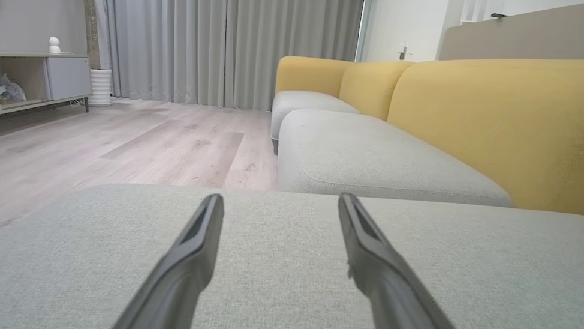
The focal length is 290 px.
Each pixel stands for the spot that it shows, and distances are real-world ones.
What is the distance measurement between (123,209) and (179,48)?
3.556 metres

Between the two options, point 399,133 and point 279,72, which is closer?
point 399,133

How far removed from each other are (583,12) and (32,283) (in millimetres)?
1510

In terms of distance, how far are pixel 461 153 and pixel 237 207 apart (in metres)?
0.895

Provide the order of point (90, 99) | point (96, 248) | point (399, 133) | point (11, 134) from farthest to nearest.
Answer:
point (90, 99) > point (11, 134) > point (399, 133) > point (96, 248)

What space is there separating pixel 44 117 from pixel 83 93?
0.374 metres

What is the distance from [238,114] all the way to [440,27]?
207.1 cm

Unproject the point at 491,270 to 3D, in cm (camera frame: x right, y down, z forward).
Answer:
(21.8, 11.6, 31.8)

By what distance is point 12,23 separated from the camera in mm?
2030

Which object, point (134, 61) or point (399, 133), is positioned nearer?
point (399, 133)

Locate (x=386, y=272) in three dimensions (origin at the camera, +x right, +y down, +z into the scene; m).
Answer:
(0.023, 0.026, 0.071)

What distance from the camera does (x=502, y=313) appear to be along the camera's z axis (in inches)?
10.29

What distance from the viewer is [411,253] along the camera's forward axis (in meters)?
0.333

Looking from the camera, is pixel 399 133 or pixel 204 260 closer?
pixel 204 260

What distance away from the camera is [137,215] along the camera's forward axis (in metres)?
0.367

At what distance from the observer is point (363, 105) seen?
81.74 inches

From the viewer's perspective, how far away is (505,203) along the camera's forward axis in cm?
72.3

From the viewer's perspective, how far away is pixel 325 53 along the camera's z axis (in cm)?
356.3

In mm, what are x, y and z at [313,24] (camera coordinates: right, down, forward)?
(242, -1620, 3464)

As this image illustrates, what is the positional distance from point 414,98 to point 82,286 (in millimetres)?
1475

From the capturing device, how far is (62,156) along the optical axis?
150.3 centimetres

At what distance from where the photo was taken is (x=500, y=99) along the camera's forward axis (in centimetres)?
88.1

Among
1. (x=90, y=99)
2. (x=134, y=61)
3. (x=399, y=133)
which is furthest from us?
(x=134, y=61)
